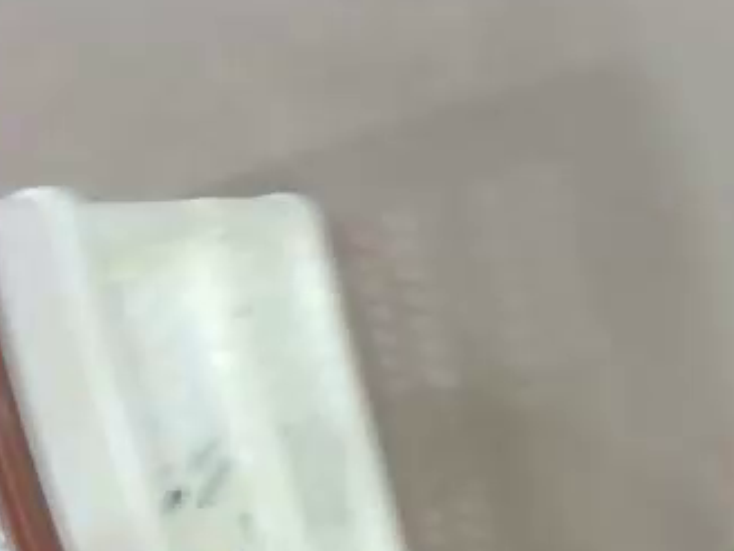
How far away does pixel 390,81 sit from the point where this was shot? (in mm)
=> ~346 mm
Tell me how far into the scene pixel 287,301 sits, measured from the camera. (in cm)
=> ~32.0 cm
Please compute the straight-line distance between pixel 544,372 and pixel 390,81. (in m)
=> ~0.141 m
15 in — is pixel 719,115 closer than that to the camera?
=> yes
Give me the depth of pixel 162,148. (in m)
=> ~0.387 m
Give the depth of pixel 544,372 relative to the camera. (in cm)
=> ~33.3 cm
